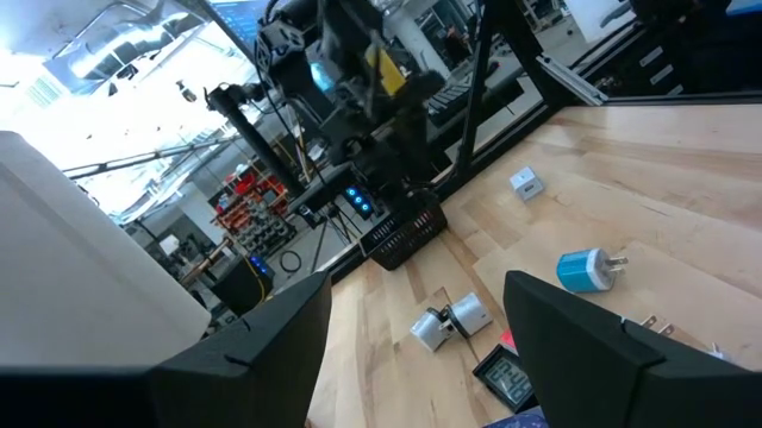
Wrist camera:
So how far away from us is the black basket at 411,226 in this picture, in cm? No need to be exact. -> 62
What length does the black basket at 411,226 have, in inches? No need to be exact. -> 5
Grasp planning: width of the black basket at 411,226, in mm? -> 75
